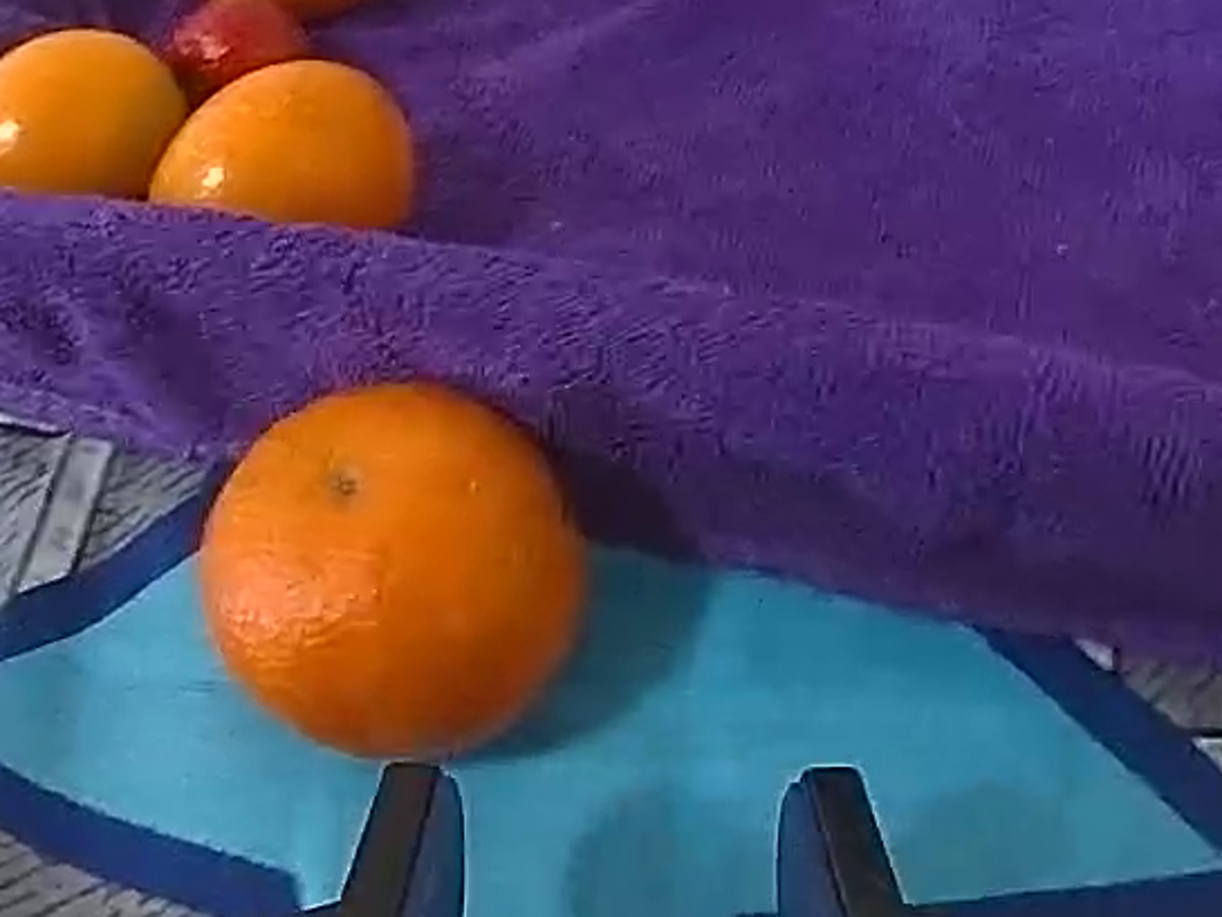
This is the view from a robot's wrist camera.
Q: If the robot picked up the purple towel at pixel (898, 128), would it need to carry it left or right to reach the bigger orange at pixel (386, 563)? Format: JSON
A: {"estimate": "left"}
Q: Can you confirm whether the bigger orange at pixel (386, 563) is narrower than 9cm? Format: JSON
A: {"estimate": true}
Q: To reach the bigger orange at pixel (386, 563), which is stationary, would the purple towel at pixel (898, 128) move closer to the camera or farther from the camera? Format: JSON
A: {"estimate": "closer"}
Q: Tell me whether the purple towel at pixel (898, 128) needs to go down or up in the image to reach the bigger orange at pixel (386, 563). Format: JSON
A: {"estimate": "down"}
